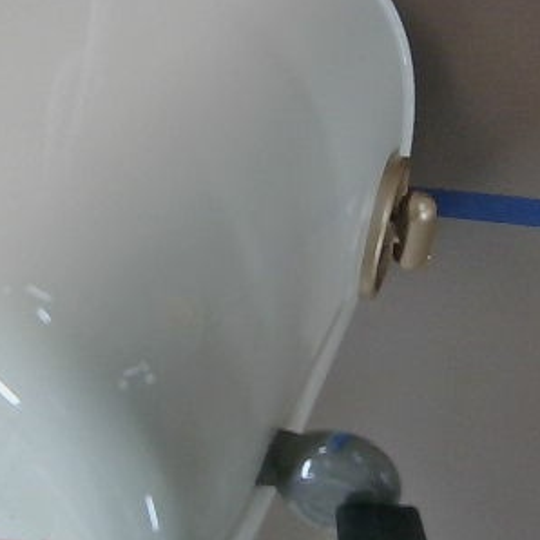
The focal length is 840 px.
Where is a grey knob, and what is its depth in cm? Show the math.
Pixel: (323, 475)
Endpoints: (327, 526), (330, 432)
Size in pixels = √((330 − 327)² + (526 − 432)²) = 94 px
Actual size ≈ 1.8 cm
Distance = focal length × actual size ÷ size in pixels = 840 × 1.8 ÷ 94 = 16.1 cm
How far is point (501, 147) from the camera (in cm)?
24.7
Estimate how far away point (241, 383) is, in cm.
14.5
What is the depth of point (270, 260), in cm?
15.4
